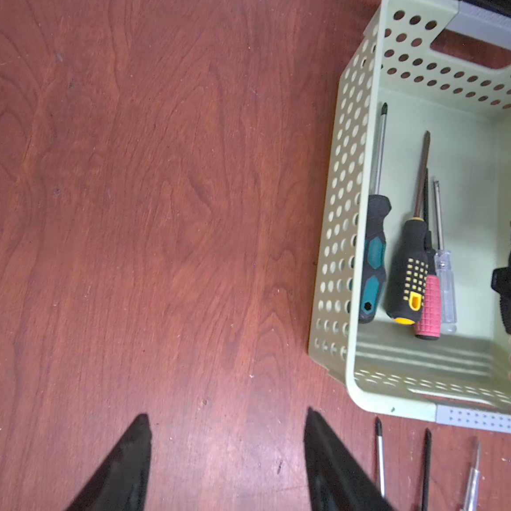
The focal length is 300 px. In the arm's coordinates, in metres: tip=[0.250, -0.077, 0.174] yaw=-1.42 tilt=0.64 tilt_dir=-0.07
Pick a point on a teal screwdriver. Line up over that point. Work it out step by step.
Teal screwdriver: at (379, 207)
Where the gripper would land: (200, 344)
Gap right in the picture: about 0.158 m
Gap up in the picture: about 0.113 m
Picture right, in the arm's axes = (cos(yaw), sin(yaw)) = (cos(-1.42), sin(-1.42)) = (0.150, -0.989)
Picture up, in the arm's axes = (-sin(yaw), cos(yaw)) = (0.989, 0.150)
Move = gap right * picture right + gap up * picture up = 0.158 * (0.150, -0.989) + 0.113 * (0.989, 0.150) = (0.135, -0.139) m
New position = tip + move = (0.250, -0.077) + (0.135, -0.139) = (0.385, -0.216) m
Length of the move = sqrt(0.135^2 + (-0.139)^2) = 0.194 m
Lined up before moving (within 0.02 m)? 0.194 >= 0.02, so no
